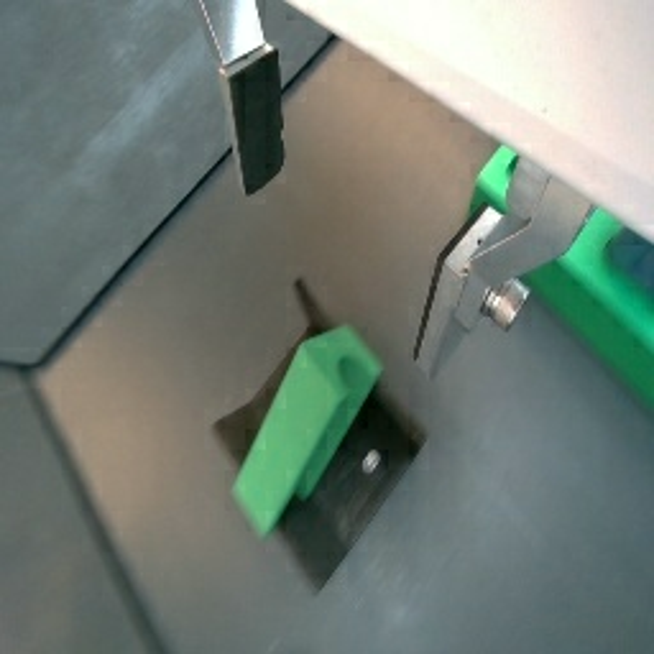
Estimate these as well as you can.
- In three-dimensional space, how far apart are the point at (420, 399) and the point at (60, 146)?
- 359 millimeters
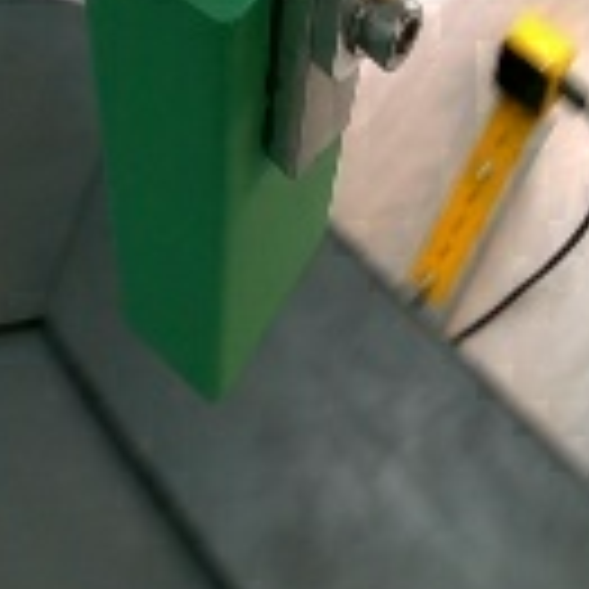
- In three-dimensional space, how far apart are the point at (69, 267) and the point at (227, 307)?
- 443 millimeters
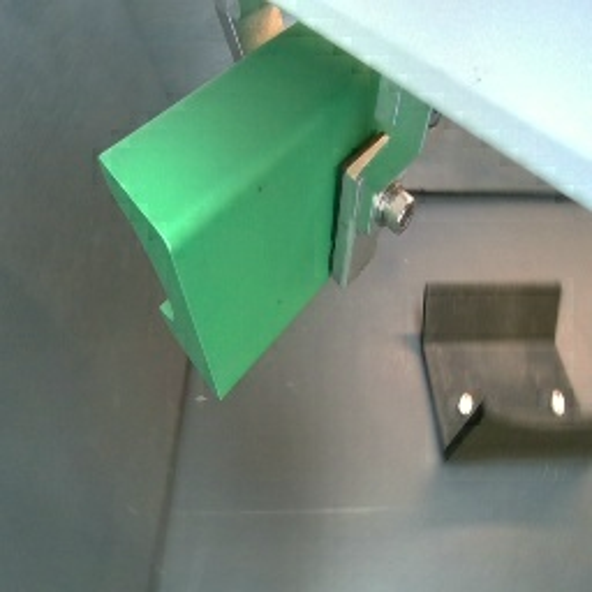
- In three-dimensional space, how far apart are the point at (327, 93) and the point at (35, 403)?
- 212 millimeters
